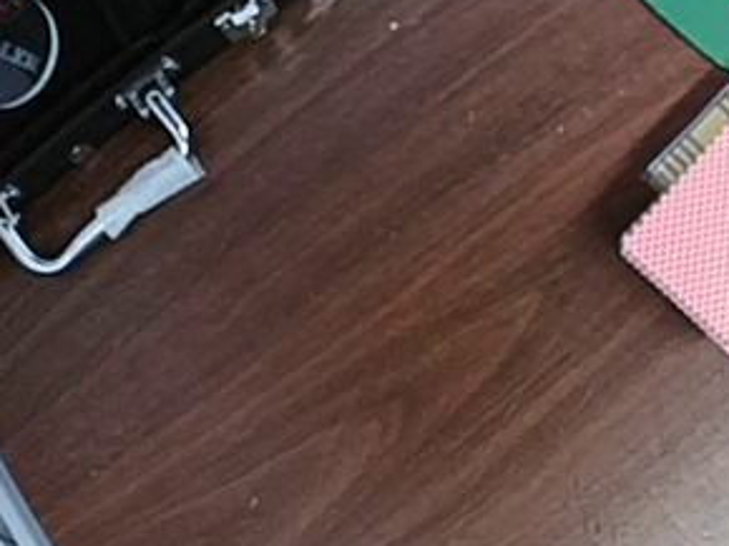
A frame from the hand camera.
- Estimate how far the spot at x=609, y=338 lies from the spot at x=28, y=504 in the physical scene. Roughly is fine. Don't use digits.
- twenty-eight centimetres
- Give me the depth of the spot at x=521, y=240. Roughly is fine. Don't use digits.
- thirty-five centimetres
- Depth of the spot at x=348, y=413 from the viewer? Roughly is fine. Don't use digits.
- thirty-six centimetres
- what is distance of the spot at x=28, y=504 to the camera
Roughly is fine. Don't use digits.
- thirty-eight centimetres
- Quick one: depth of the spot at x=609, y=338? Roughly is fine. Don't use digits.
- thirty-four centimetres
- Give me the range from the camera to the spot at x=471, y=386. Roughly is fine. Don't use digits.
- thirty-five centimetres
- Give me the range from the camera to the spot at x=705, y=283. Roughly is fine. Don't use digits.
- thirty centimetres
